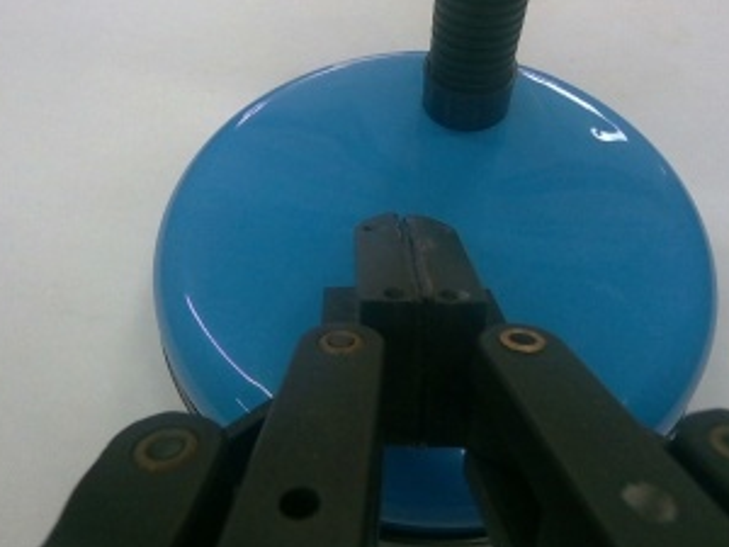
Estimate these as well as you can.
| depth reading for point (x=506, y=10) | 124 mm. |
| depth reading for point (x=324, y=15) | 224 mm. |
| depth reading for point (x=664, y=49) | 207 mm. |
| depth reading for point (x=18, y=375) | 134 mm. |
| depth reading for point (x=428, y=23) | 219 mm. |
| depth reading for point (x=130, y=300) | 146 mm. |
| depth to point (x=404, y=125) | 147 mm. |
